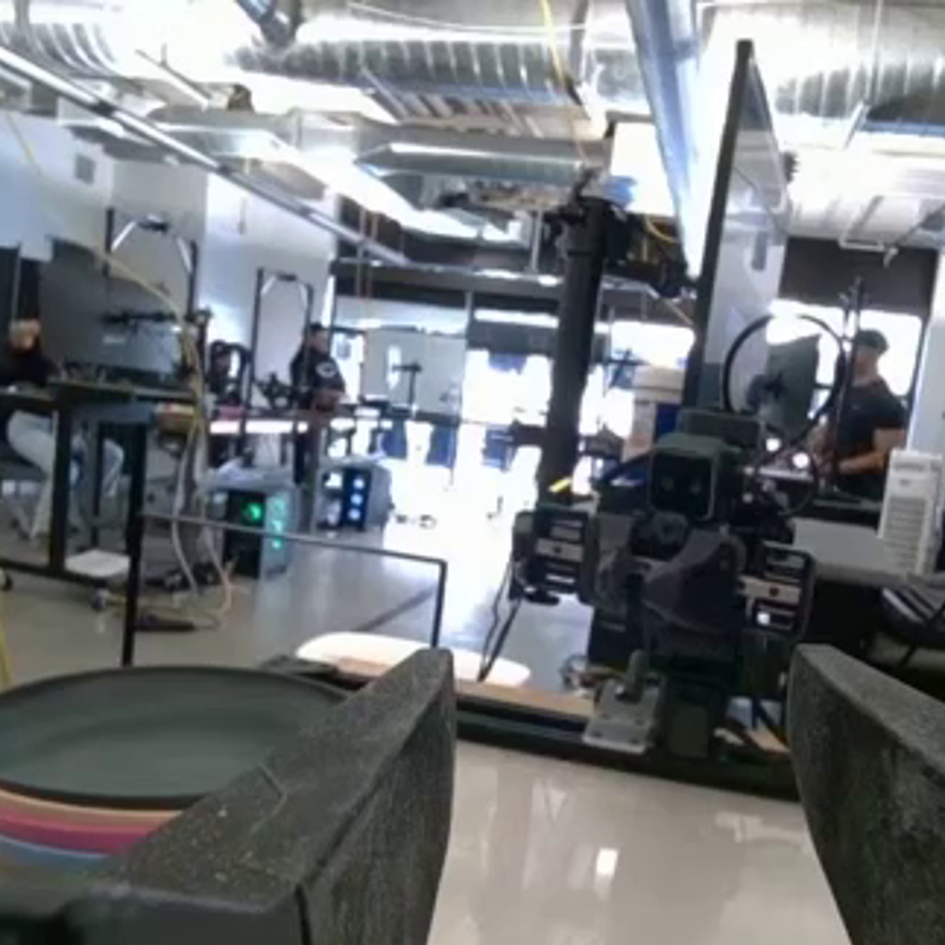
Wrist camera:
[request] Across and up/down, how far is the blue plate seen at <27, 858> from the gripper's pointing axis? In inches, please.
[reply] You'd move 8.5 in left and 7.6 in down.
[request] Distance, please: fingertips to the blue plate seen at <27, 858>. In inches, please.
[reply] It measures 14.1 in.
